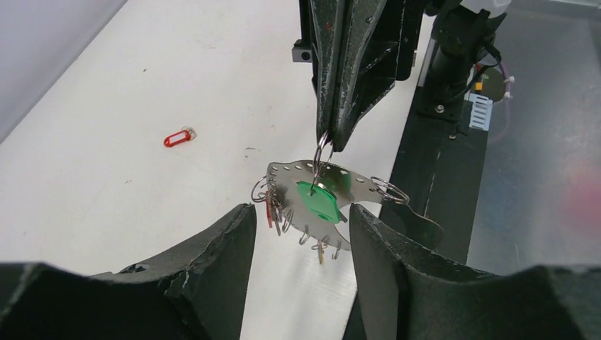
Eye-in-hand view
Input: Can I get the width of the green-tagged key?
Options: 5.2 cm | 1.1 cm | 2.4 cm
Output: 2.4 cm
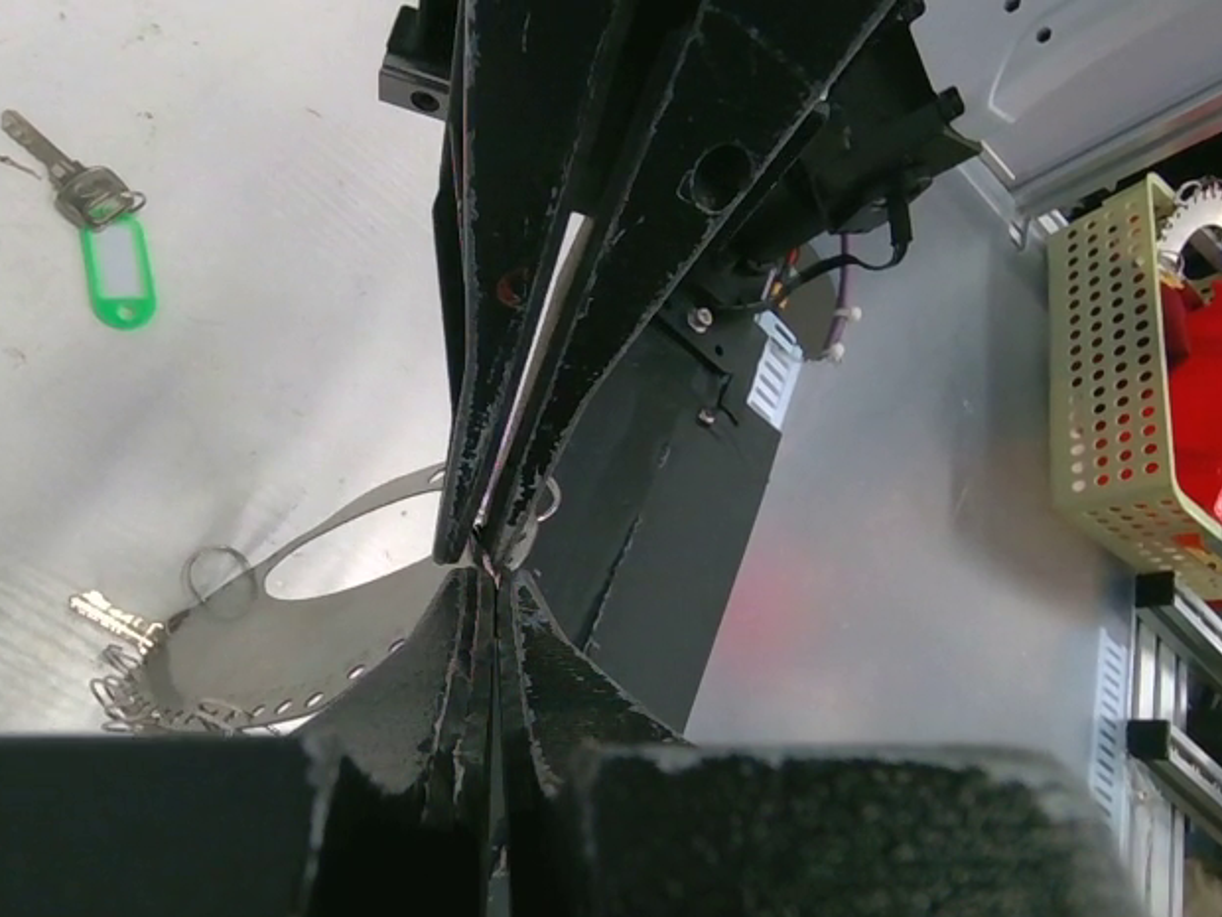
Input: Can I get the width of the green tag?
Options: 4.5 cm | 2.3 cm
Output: 2.3 cm
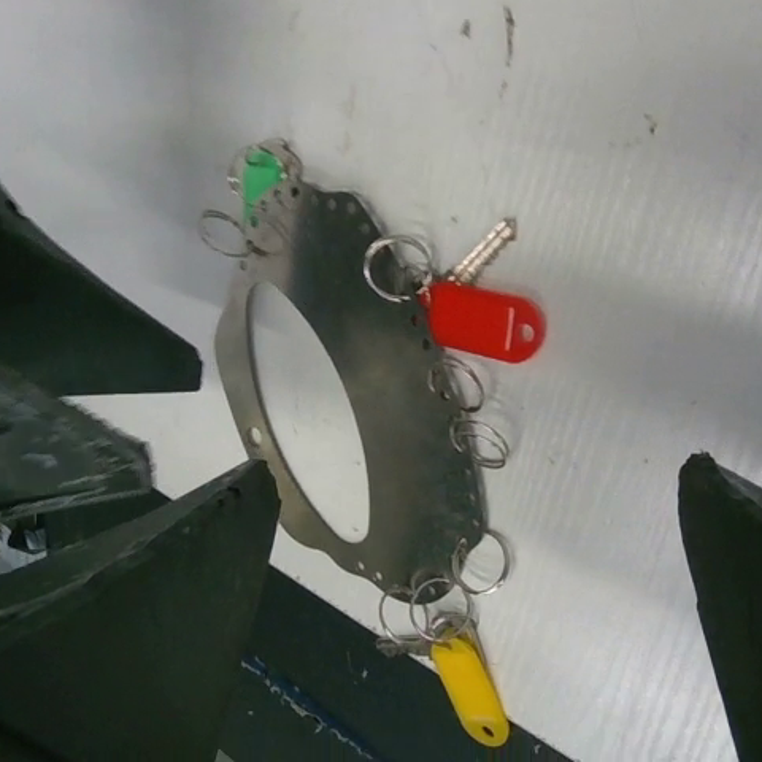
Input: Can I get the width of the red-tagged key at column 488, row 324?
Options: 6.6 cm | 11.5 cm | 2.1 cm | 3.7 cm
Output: 2.1 cm
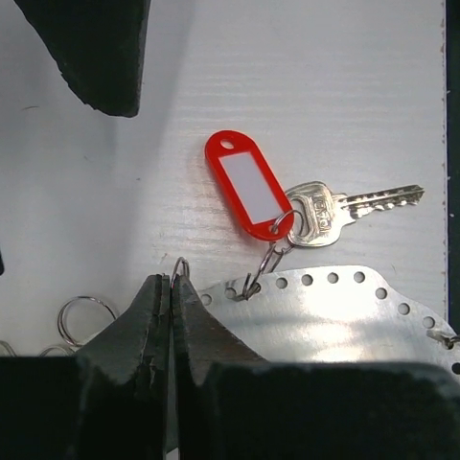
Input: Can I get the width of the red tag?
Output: 2.0 cm.
